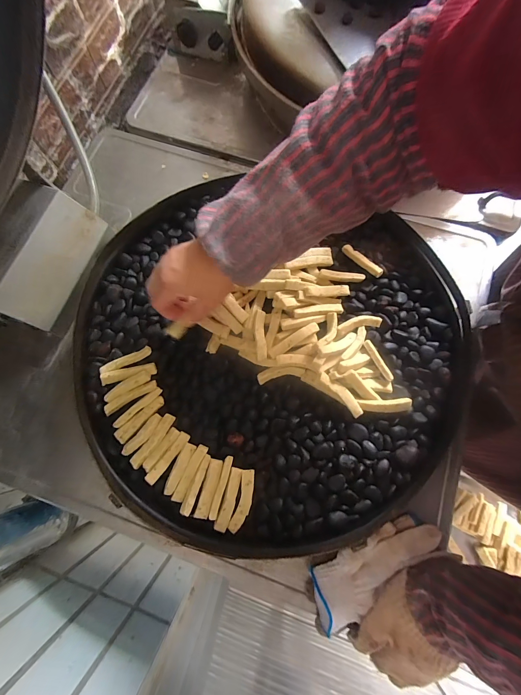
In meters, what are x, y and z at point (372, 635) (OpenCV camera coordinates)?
(0.132, 0.339, 0.359)

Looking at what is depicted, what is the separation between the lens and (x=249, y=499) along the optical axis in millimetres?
385

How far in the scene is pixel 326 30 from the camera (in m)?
0.469

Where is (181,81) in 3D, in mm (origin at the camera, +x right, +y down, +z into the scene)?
(-163, -549, 629)

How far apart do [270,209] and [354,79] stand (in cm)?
12.3

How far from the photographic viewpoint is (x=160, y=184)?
57.5 centimetres

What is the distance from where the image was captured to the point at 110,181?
578 mm

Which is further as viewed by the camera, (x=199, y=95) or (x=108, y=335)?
(x=199, y=95)

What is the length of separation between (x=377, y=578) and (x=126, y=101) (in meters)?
0.993

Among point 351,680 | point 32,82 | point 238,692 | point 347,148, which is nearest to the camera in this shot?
point 347,148

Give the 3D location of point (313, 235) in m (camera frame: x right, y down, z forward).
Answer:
(0.055, -0.118, 0.320)

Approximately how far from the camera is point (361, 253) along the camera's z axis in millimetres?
472

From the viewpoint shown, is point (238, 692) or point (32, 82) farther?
point (238, 692)

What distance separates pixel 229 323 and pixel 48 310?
27.8 centimetres

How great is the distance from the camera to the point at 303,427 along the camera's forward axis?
41.3cm

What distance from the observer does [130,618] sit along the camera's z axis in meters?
0.482

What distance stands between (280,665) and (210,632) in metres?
0.162

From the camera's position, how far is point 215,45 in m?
0.620

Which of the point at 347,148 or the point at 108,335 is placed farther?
the point at 108,335

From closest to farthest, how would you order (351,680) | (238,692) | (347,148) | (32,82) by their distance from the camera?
(347,148) < (32,82) < (238,692) < (351,680)

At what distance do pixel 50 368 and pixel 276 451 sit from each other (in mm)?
381

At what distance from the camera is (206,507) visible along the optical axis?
1.230 ft

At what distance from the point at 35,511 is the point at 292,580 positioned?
1.314ft
